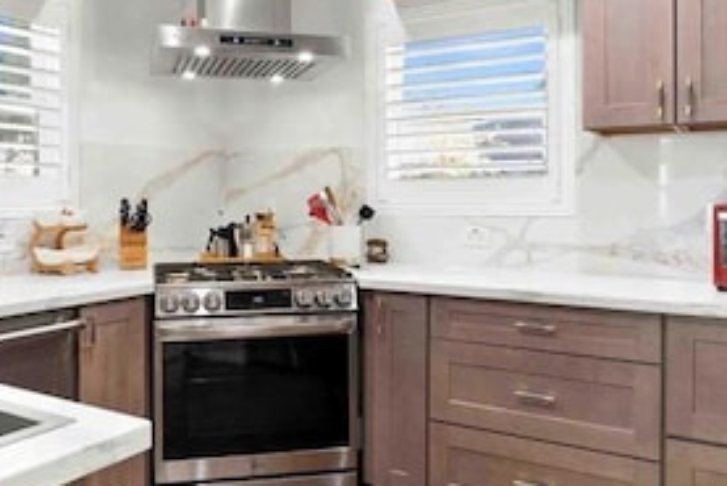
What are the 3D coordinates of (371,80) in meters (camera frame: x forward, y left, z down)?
(3.60, -0.03, -0.78)

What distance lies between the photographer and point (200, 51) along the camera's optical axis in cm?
297

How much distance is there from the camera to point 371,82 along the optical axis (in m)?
3.60

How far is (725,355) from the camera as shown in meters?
2.41

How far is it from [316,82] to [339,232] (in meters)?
0.86

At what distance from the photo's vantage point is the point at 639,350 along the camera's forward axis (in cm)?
253

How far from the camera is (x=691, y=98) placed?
2.68 meters

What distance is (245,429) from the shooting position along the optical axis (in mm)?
2880

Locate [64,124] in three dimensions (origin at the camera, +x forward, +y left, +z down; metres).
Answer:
(3.23, 1.32, -0.52)

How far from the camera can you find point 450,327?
283 centimetres

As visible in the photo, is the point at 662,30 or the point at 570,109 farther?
the point at 570,109

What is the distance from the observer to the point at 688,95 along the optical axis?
268 cm

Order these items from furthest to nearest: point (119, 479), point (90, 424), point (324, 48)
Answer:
point (324, 48)
point (119, 479)
point (90, 424)

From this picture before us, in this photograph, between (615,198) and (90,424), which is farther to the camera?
(615,198)

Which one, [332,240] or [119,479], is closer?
[119,479]

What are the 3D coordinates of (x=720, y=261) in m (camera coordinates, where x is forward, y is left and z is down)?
(2.67, -1.18, 0.05)

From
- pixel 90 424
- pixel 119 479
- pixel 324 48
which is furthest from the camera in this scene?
pixel 324 48

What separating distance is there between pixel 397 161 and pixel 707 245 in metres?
1.34

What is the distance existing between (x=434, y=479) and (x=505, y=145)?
4.66ft

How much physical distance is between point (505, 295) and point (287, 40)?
4.35 ft

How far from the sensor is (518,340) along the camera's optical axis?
2.72m

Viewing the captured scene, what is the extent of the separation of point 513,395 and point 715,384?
632 millimetres

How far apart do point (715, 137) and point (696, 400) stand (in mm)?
1052
